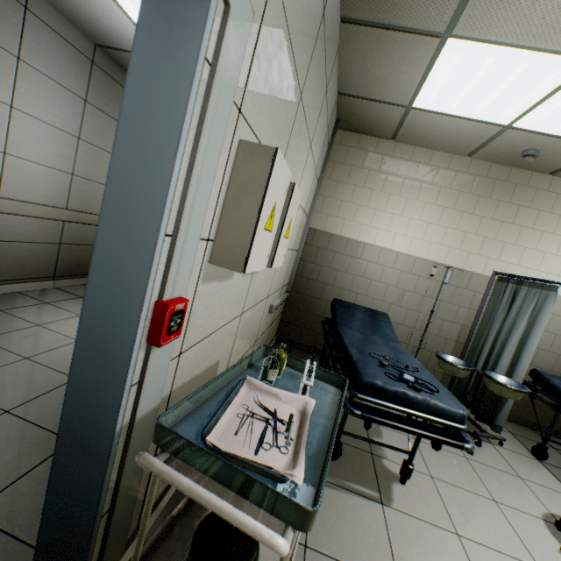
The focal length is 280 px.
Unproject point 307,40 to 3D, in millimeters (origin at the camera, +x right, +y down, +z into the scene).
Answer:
(148, -1328, 1554)

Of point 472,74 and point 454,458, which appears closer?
point 472,74

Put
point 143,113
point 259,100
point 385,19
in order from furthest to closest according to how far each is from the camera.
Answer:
point 385,19
point 259,100
point 143,113

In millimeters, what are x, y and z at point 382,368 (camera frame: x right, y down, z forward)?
(776, 669, 2131)

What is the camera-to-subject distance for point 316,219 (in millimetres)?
4195

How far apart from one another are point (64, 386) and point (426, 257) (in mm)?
4302

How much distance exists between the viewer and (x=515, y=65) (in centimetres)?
213

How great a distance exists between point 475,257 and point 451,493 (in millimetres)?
2915

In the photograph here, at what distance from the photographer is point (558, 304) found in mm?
3727

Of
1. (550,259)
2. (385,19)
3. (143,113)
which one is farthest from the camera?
(550,259)

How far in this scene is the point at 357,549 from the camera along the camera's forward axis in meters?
1.57

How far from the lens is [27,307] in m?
3.25

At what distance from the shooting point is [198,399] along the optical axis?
1.08m

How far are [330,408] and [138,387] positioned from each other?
86cm

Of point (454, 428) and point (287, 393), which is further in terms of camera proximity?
point (454, 428)

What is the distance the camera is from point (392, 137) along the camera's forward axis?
3.84m

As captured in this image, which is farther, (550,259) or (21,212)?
(550,259)

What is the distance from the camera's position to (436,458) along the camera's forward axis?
260cm

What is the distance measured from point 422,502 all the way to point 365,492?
1.44ft

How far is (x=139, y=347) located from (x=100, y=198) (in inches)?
177

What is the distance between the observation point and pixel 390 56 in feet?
7.88

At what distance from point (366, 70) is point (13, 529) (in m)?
3.93

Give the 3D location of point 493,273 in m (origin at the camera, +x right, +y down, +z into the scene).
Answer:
(2.75, -0.08, 3.62)
